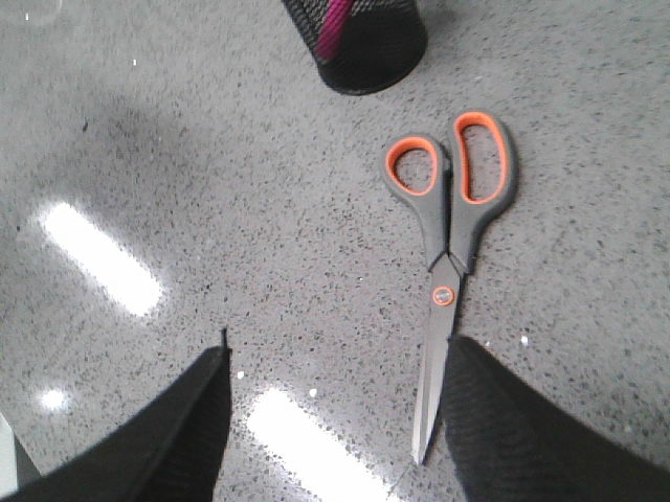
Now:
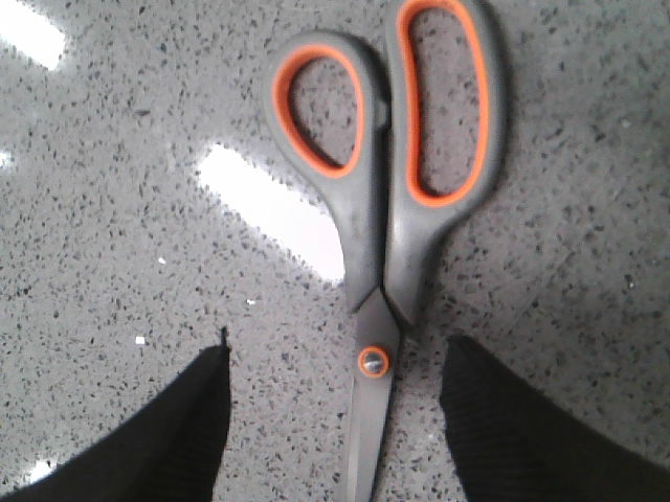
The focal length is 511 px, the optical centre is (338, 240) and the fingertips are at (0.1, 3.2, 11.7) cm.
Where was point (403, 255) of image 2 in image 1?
[461, 230]
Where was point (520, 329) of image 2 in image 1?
[538, 277]
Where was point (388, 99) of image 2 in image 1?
[450, 158]
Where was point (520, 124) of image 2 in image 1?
[525, 170]
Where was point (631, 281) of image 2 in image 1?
[602, 243]
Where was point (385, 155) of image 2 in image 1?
[449, 186]
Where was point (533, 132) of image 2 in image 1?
[532, 173]
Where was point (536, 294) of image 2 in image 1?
[545, 256]
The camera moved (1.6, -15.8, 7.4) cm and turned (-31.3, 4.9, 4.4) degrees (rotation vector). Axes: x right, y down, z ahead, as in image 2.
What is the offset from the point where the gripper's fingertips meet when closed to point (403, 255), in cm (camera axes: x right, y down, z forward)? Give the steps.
Same point in image 1: (461, 230)
Lens distortion: small
Without the rotation = (461, 230) rotated by (31.3, -4.9, -4.4) degrees = (420, -91)
Disparity in y = -91 - 255 = -346 px
Pixels from centre = -91 - 240 = -331 px
Depth = (focal length * move down - pixels from centre * move ahead) / disparity = (511 * (-15.8) - (-331) * 7.4) / (-346) = (-8073.8 - (-2449.4)) / (-346) = -5624.4 / (-346) = 16.3 cm
Right of the camera = (x - centre x) * depth / focal length = (403 - 338) * 16.3 / 511 = 2.1 cm
Down from the camera = (y - centre y) * depth / focal length = (255 - 240) * 16.3 / 511 = 0.5 cm
From the fingertips = (right, down, depth) - fingertips = (2.1, 0.5, 16.3) - (0.1, 3.2, 11.7) = (2.0, -2.7, 4.6) cm
Would the fingertips close on that exact spot? no
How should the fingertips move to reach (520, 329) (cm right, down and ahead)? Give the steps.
Same point in image 1: (538, 277)
Lens distortion: small
Without the rotation = (538, 277) rotated by (31.3, -4.9, -4.4) degrees = (501, -35)
Disparity in y = -35 - 329 = -364 px
Pixels from centre = -35 - 240 = -275 px
Depth = (focal length * move down - pixels from centre * move ahead) / disparity = (511 * (-15.8) - (-275) * 7.4) / (-364) = (-8073.8 - (-2035)) / (-364) = -6038.8 / (-364) = 16.6 cm
Right of the camera = (x - centre x) * depth / focal length = (520 - 338) * 16.6 / 511 = 5.9 cm
Down from the camera = (y - centre y) * depth / focal length = (329 - 240) * 16.6 / 511 = 2.9 cm
From the fingertips = (right, down, depth) - fingertips = (5.9, 2.9, 16.6) - (0.1, 3.2, 11.7) = (5.8, -0.3, 4.9) cm
Would the fingertips close on that exact spot? no
